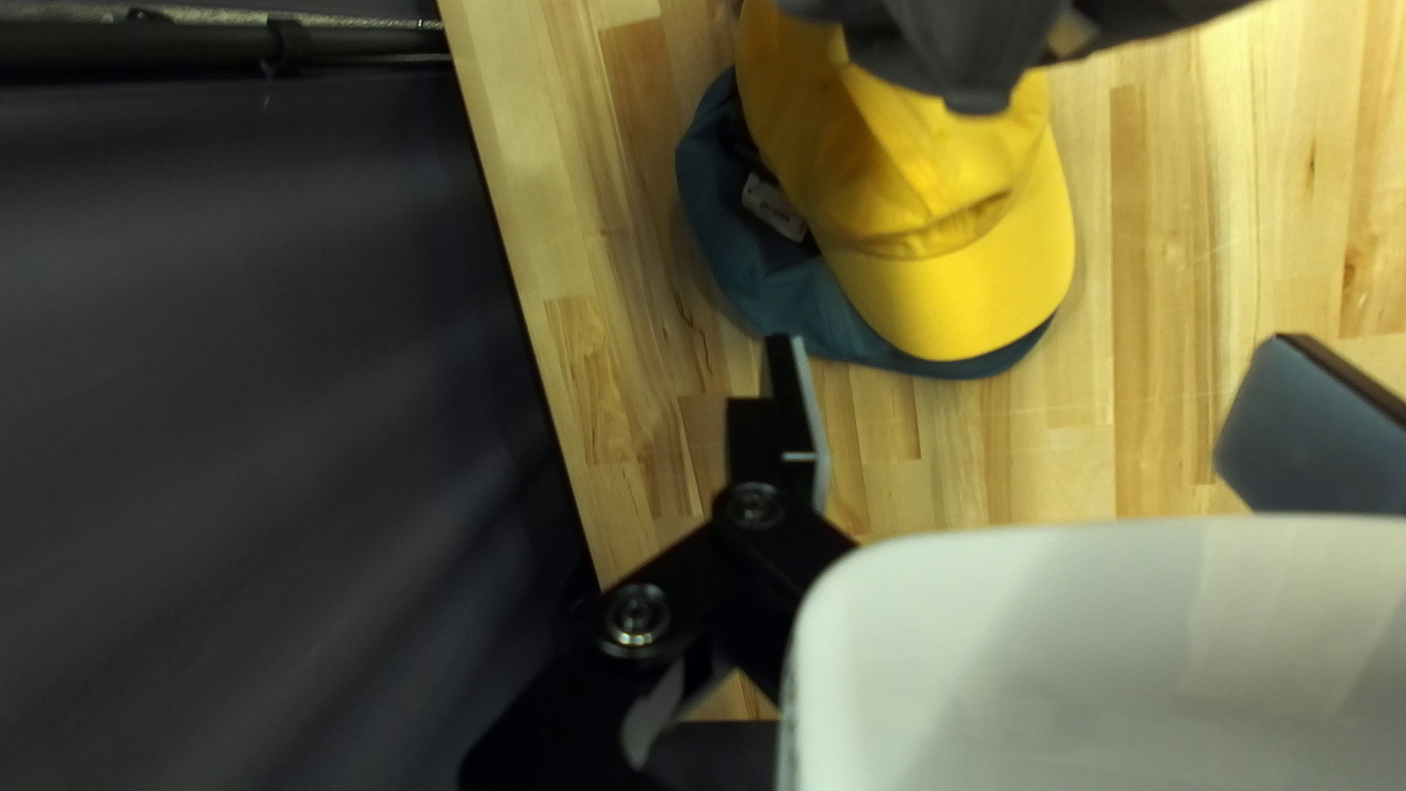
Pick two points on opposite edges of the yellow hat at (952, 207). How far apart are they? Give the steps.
Physical size ≈ 20.8 cm
Edge pixels: (762, 156), (1074, 240)
Size in the image = √((1074 - 762)² + (240 - 156)²) = 323 px
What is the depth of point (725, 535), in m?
0.098
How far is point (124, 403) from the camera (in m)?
0.368
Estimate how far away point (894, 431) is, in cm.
59.4
